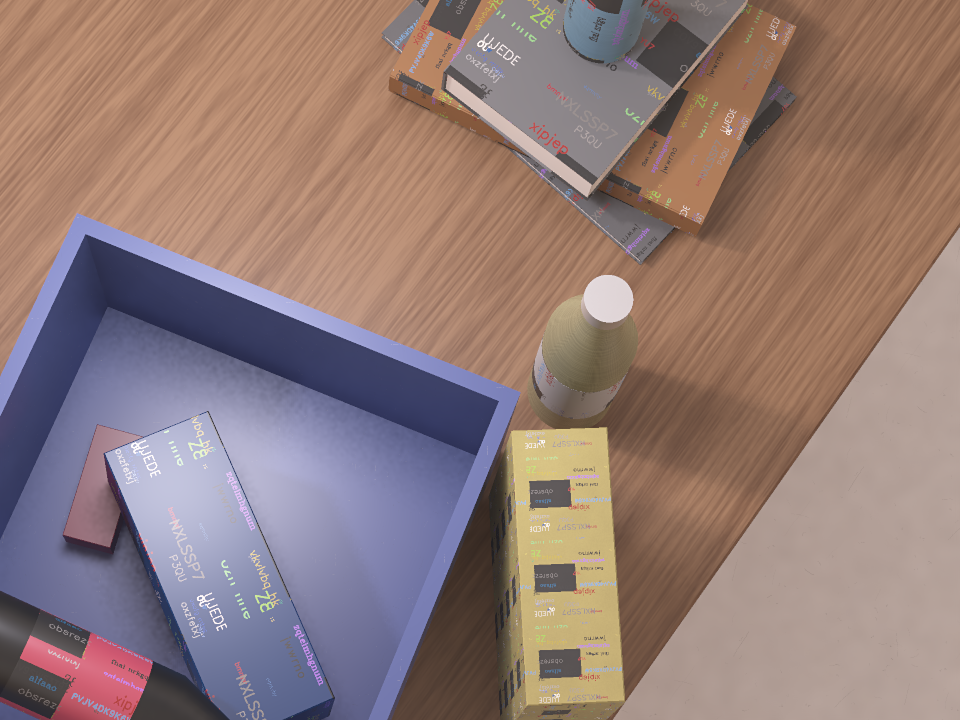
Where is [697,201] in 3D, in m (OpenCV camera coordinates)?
(0.151, -0.110, 1.686)

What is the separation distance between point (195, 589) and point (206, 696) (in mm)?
76

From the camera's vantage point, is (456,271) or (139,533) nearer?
(139,533)

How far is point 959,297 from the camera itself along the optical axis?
236.6 centimetres

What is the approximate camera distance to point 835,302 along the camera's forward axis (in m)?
1.71

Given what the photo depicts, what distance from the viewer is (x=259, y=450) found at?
1.66m

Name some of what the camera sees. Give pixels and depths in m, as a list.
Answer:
- block (97,497): 1.616 m

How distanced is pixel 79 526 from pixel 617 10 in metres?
0.49

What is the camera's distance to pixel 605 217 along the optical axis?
171.0 centimetres

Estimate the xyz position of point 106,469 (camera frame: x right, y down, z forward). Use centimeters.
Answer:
(-24.4, 7.2, 158.3)

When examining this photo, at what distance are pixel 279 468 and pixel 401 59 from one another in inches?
11.80

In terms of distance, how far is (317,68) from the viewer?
1.73 meters

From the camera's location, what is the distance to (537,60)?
1.67 metres

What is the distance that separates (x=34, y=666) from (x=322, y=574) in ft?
0.85

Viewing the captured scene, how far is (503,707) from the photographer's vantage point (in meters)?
1.59

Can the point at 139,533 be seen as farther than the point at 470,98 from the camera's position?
No

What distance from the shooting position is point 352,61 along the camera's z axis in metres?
1.74
